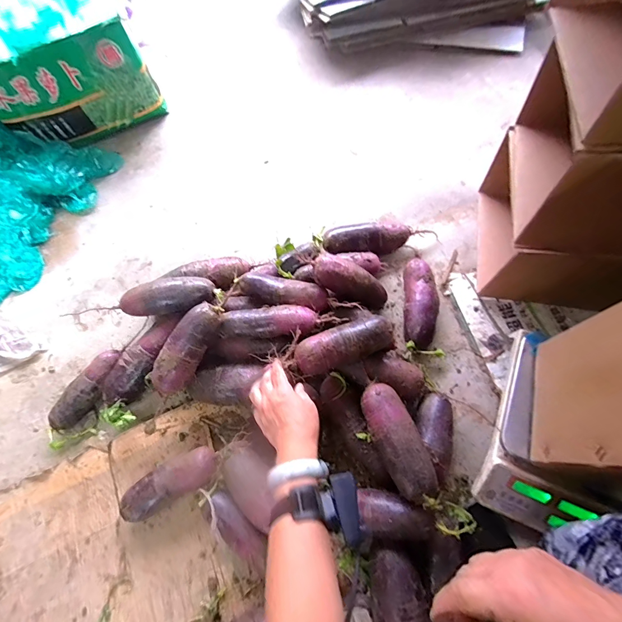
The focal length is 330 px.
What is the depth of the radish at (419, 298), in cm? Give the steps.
Opposite edges: (421, 258), (421, 350)
Actual size ≈ 19.8 cm
Apparent size = 350 - 258 = 92 px
Depth = focal length * actual size / apparent size = 330 * 19.8 / 92 = 71.0 cm
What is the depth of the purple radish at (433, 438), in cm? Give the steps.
Opposite edges: (438, 392), (441, 486)
Actual size ≈ 17.2 cm
Apparent size = sqrt((441 - 438)^2 + (486 - 392)^2) = 94 px
Depth = focal length * actual size / apparent size = 330 * 17.2 / 94 = 60.4 cm
